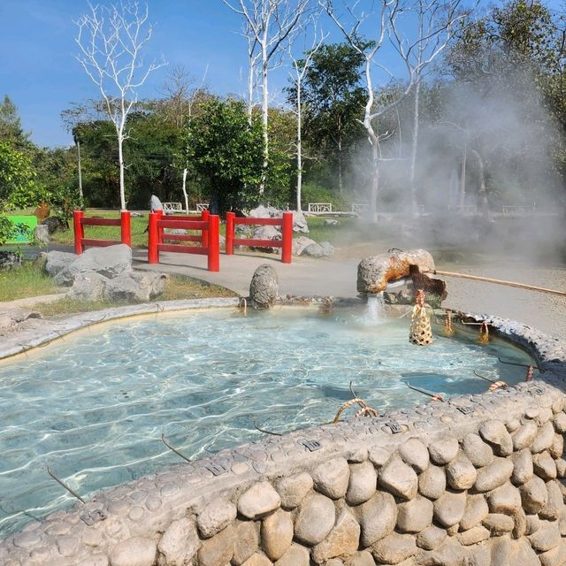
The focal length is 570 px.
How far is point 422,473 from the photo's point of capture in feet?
7.73

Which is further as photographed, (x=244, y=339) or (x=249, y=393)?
(x=244, y=339)

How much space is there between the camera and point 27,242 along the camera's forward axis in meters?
12.8

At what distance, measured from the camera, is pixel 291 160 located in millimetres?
29781

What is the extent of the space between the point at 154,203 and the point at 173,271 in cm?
1131

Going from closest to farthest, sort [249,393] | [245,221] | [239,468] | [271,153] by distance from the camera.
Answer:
[239,468]
[249,393]
[245,221]
[271,153]

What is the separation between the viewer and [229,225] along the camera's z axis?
10.7m

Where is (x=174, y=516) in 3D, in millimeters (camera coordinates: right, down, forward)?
(-361, 776, 1899)

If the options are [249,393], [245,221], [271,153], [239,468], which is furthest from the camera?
[271,153]

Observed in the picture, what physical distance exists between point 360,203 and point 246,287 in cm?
2235

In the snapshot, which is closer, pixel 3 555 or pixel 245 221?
pixel 3 555

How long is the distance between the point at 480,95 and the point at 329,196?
46.8ft

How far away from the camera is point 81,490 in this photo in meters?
2.86

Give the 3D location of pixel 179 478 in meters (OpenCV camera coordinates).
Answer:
(-0.38, 0.71, 2.07)

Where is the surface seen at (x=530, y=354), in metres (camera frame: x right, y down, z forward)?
(2.10, 0.61, 4.85)

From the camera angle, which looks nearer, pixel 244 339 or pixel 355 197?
pixel 244 339

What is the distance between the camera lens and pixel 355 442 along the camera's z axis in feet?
7.66

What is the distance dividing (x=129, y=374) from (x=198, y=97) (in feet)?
96.0

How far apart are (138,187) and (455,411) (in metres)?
31.4

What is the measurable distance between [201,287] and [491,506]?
589cm

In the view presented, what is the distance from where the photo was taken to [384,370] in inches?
187

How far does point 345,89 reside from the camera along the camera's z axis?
28969 millimetres

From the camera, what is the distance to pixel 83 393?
4.18m
